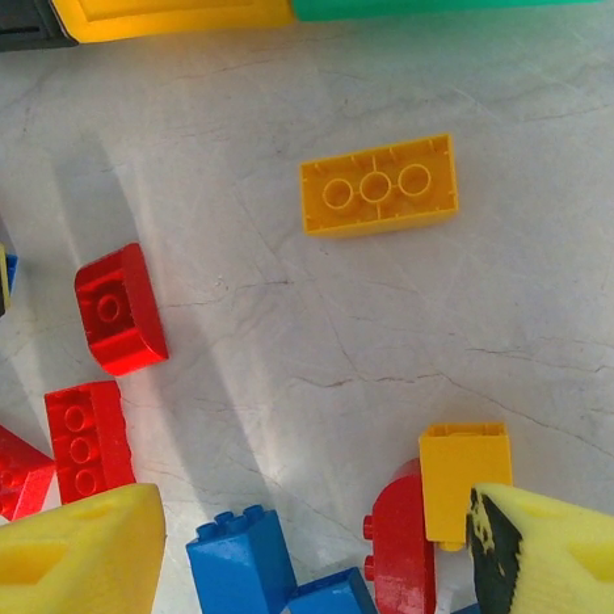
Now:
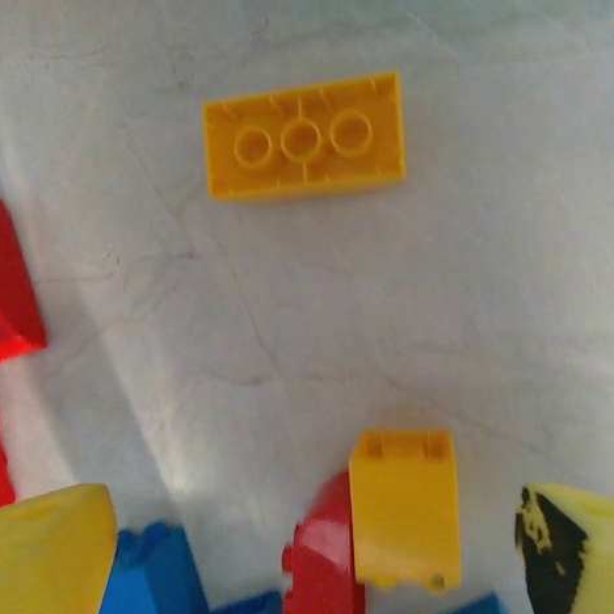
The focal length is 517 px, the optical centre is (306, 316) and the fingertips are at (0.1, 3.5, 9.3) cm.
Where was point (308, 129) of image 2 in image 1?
[381, 179]
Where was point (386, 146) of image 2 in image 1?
[442, 189]
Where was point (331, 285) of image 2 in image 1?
[400, 302]
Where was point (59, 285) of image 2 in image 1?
[179, 309]
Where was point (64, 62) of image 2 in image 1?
[189, 139]
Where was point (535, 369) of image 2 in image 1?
[577, 367]
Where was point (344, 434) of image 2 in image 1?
[413, 427]
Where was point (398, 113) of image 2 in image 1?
[451, 163]
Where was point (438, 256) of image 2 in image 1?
[489, 275]
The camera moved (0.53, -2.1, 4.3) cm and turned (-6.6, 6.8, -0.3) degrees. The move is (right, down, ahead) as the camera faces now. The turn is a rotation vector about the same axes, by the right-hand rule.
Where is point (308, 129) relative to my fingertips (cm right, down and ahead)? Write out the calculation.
Same point in image 1: (381, 179)
Lens distortion: small, but the shift is too small to rely on once the turn is undone
Estimated depth ≈ 16.4 cm
Right of the camera = (x - centre x) × depth / focal length = (308 - 306) × 16.4 / 517 = 0.1 cm
Down from the camera = (y - centre y) × depth / focal length = (129 - 316) × 16.4 / 517 = -5.9 cm
From the fingertips = (right, down, depth) - fingertips = (0.1, -5.9, 16.4) - (0.1, 3.5, 9.3) = (0.0, -9.4, 7.1) cm
Between the fingers? no
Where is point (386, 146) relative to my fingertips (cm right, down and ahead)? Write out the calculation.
Same point in image 1: (442, 189)
Lens distortion: small
Without the rotation = (442, 189) rotated by (6.6, -6.8, 0.3) degrees = (382, 128)
Parallax in y = 128 - 146 = -18 px
Pixels from centre = 128 - 316 = -188 px
Depth = (focal length × move down - pixels from centre × move ahead) / parallax = (517 × (-2.1) - (-188) × 4.3) / (-18) = (-1085.7 - (-808.4)) / (-18) = -277.3 / (-18) = 15.4 cm
Right of the camera = (x - centre x) × depth / focal length = (386 - 306) × 15.4 / 517 = 2.4 cm
Down from the camera = (y - centre y) × depth / focal length = (146 - 316) × 15.4 / 517 = -5.1 cm
From the fingertips = (right, down, depth) - fingertips = (2.4, -5.1, 15.4) - (0.1, 3.5, 9.3) = (2.3, -8.6, 6.1) cm
Between the fingers? no
